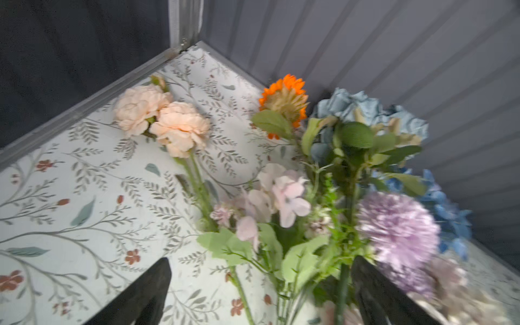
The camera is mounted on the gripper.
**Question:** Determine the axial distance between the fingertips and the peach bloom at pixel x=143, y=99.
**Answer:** 17.6 cm

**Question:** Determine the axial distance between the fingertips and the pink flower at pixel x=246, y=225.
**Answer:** 6.6 cm

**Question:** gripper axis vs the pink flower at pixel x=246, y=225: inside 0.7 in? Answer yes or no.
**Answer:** no

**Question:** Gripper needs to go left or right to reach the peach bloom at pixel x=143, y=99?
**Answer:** left

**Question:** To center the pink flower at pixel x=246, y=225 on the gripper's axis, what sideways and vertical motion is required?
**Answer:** 1.1 cm left, 3.7 cm down

